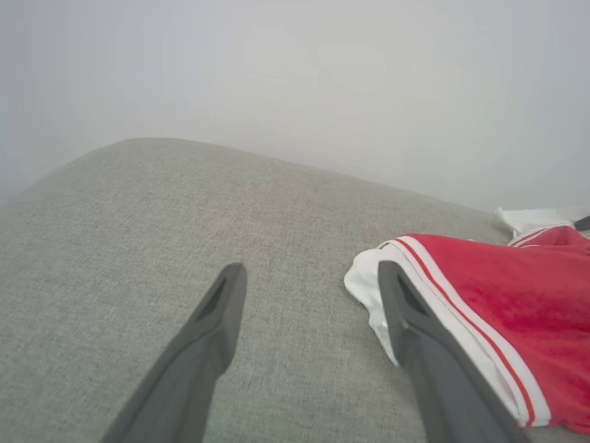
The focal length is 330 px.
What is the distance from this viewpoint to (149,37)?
1.684ft

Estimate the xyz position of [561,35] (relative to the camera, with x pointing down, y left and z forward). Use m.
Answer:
(-0.251, -0.359, 0.409)

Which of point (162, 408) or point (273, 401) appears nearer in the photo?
point (162, 408)

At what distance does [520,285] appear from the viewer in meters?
0.204

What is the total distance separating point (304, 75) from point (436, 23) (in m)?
0.198

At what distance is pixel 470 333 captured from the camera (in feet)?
0.630

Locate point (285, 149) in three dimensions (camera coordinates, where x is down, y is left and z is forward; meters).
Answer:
(-0.124, 0.017, 0.577)

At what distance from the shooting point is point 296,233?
0.284m

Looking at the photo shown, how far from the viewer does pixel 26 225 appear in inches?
10.61

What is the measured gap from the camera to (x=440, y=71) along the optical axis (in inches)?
18.29

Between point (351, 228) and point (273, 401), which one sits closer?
point (273, 401)

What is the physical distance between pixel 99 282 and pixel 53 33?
50.6cm

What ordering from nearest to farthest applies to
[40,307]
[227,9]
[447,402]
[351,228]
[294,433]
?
[447,402] → [294,433] → [40,307] → [351,228] → [227,9]

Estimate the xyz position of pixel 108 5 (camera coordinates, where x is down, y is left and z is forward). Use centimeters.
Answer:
(-31.7, 27.4, 49.0)

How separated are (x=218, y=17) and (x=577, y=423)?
57.9 cm

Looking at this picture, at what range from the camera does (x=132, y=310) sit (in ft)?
0.687

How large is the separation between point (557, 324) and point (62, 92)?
73.3 centimetres

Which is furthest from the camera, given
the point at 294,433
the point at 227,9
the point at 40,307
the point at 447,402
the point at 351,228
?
the point at 227,9

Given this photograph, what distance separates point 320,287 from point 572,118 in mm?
499

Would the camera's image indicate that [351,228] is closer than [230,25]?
Yes

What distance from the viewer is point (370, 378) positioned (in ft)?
0.615

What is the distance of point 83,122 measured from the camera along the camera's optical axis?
1.972ft

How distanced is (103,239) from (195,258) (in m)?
0.075
